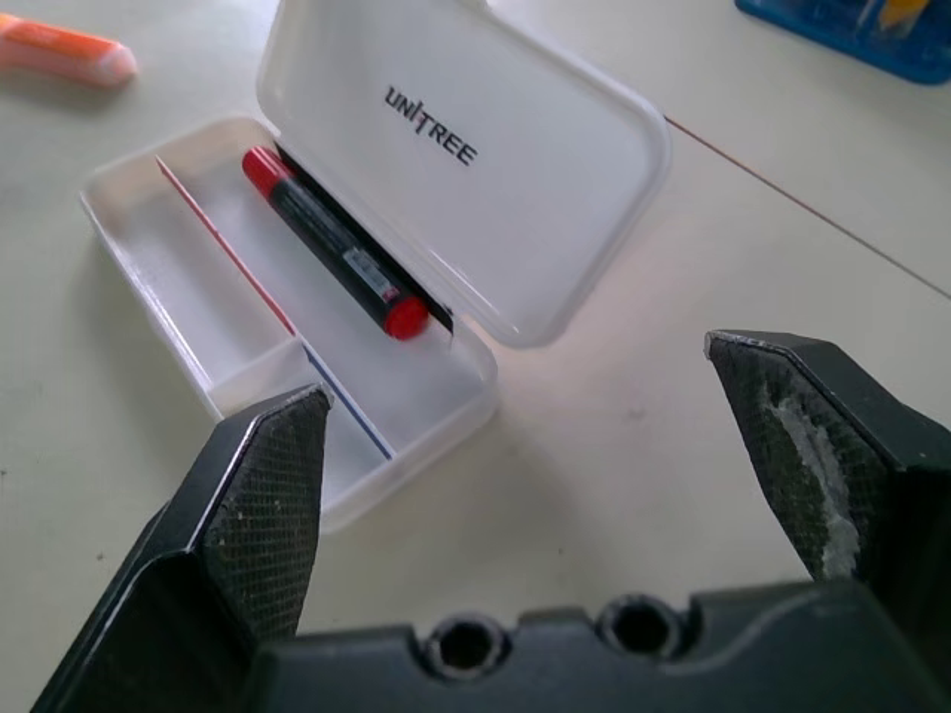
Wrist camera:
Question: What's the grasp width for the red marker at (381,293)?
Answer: roughly 0.6 in

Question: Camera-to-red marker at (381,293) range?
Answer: roughly 8.5 in

